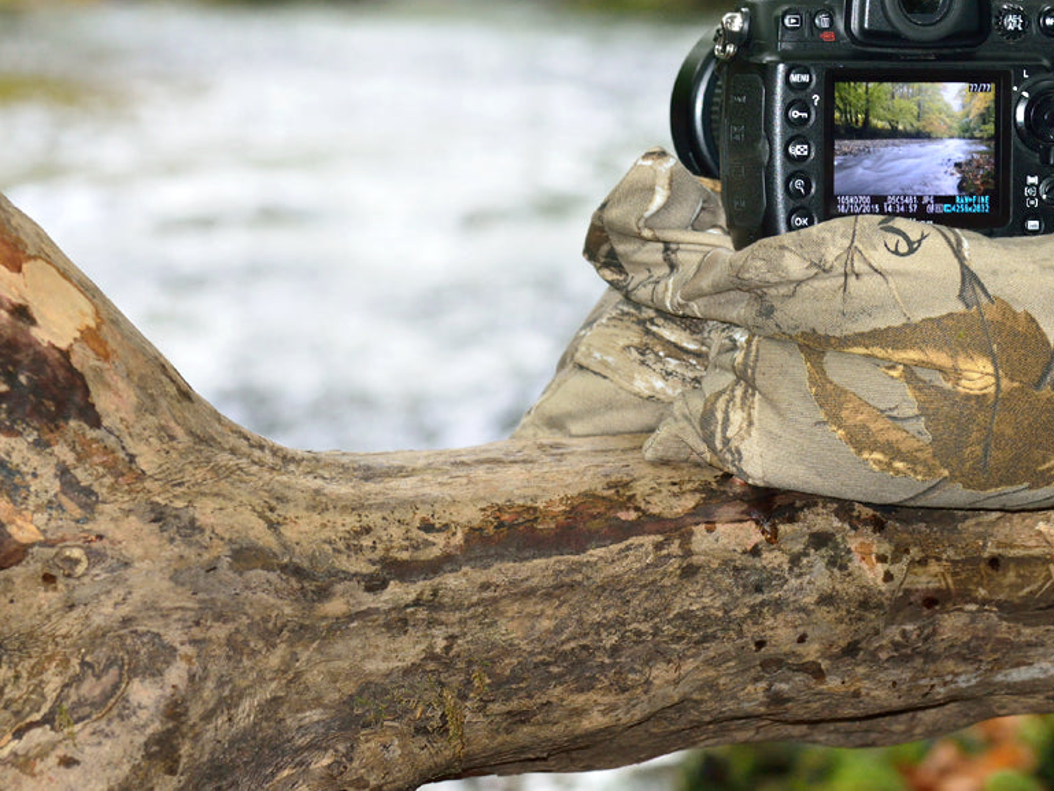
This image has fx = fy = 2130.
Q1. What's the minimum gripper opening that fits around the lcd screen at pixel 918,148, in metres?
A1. I'd estimate 0.061 metres.

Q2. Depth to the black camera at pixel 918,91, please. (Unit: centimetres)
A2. Looks like 72.7 centimetres.

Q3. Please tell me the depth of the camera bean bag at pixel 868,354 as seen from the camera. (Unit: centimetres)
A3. It's roughly 71.7 centimetres from the lens.

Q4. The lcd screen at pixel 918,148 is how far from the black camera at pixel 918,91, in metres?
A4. Just about 0.020 metres.

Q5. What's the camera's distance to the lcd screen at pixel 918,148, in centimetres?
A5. About 73.0 centimetres.

